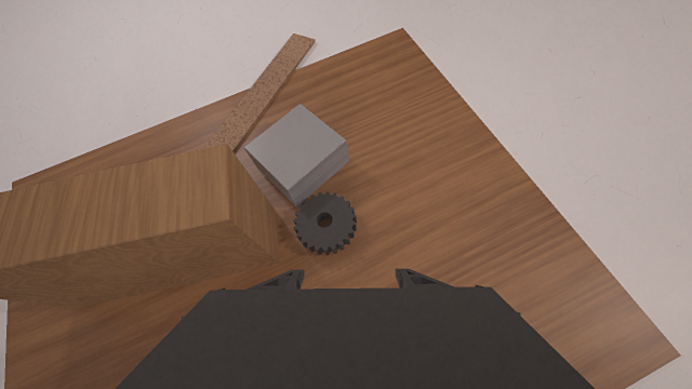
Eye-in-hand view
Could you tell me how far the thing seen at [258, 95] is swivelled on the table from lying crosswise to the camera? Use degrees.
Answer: 63
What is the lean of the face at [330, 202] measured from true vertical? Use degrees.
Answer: 90
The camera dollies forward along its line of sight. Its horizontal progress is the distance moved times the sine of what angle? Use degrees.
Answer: 26
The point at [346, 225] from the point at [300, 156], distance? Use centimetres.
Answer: 7.6
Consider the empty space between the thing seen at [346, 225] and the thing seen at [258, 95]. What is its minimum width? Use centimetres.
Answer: 10.3
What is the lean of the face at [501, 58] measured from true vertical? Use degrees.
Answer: 90
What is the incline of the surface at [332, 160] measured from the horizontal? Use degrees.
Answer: 89
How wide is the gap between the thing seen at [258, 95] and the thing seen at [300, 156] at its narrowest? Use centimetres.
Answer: 3.4
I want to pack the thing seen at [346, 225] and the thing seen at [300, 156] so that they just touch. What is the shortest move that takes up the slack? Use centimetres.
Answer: 0.6
